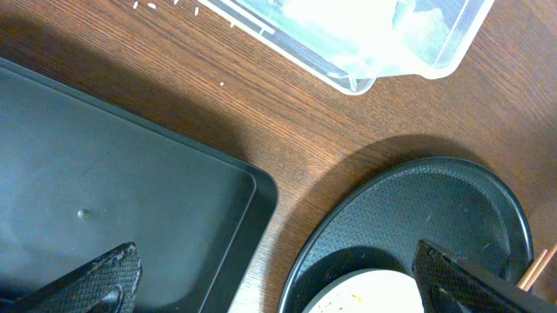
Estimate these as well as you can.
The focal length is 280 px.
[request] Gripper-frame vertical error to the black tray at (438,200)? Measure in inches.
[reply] 4.8 down
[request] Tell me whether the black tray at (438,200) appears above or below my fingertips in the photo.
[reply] above
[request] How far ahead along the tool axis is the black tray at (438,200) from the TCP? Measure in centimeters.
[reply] 20.8
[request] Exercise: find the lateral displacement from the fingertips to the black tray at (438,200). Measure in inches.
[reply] 7.5 to the right
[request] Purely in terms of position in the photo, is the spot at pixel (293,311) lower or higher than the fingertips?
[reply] lower
